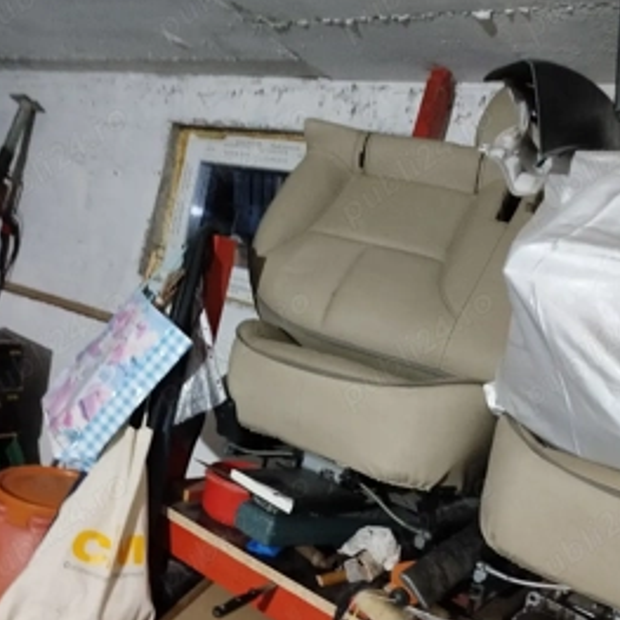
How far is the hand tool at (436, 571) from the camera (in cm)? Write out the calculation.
Opposite edges: (410, 595), (481, 536)
Actual size across the view ≈ 16.2 cm
Apparent size = √((481 − 410)² + (595 − 536)²) = 92 px
Focal length ≈ 650 px
Depth = focal length × actual size / apparent size = 650 × 16.2 / 92 = 114.5 cm
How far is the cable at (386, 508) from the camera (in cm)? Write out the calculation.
Opposite edges: (359, 485), (427, 537)
Actual size across the view ≈ 15.2 cm
Apparent size = √((427 − 359)² + (537 − 485)²) = 86 px
Depth = focal length × actual size / apparent size = 650 × 15.2 / 86 = 114.9 cm
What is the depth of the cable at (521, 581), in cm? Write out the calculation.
Opposite edges: (476, 566), (566, 593)
Actual size across the view ≈ 14.4 cm
Apparent size = √((566 − 476)² + (593 − 566)²) = 94 px
Depth = focal length × actual size / apparent size = 650 × 14.4 / 94 = 99.6 cm
